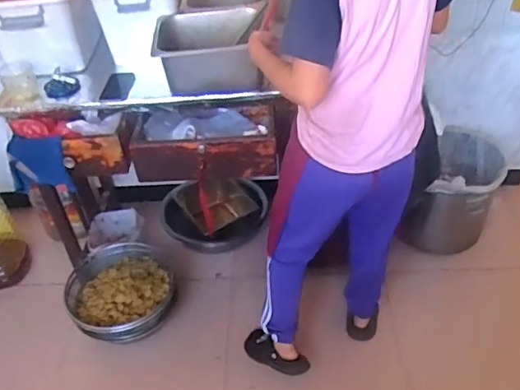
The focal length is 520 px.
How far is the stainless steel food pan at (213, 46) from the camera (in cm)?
147.2
